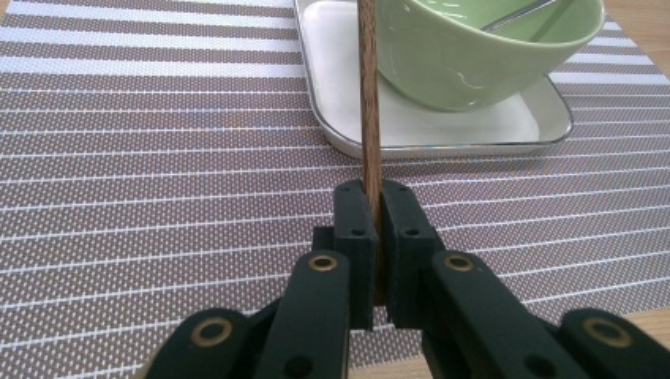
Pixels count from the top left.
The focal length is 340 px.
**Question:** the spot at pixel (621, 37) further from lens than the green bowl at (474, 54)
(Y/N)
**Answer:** Y

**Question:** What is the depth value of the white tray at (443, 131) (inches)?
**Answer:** Approximately 7.6 in.

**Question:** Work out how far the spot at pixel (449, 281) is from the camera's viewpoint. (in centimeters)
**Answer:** 6.7 cm from the camera.

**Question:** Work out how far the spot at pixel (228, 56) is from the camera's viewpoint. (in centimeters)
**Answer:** I'd estimate 19.7 cm.

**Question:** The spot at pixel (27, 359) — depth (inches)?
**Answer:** Approximately 4.4 in.

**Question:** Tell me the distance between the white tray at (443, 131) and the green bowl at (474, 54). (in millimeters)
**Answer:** Close to 57 mm.

